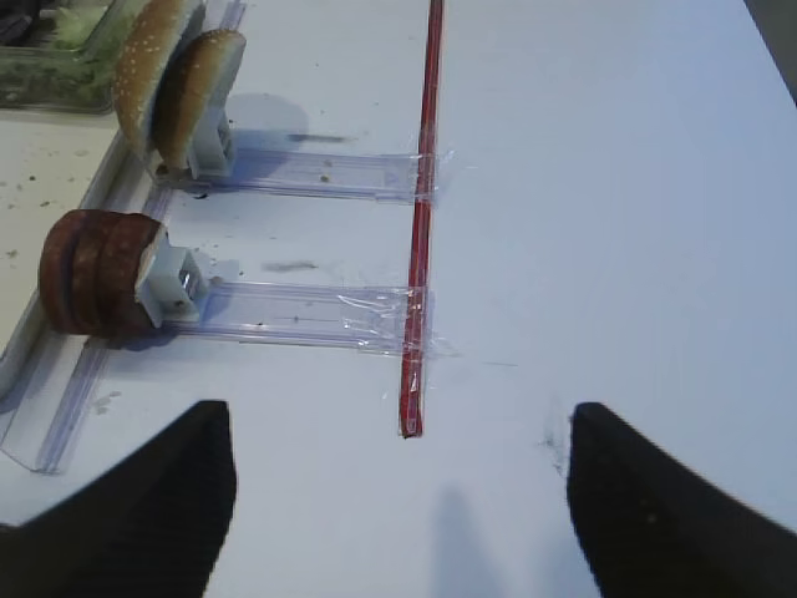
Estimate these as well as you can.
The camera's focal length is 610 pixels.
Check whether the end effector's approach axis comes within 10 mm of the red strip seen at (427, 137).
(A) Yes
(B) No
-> B
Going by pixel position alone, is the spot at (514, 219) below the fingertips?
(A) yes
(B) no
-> B
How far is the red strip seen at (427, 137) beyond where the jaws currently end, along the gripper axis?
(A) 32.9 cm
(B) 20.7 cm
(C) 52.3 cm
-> A
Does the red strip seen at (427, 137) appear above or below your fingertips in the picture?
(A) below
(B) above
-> B
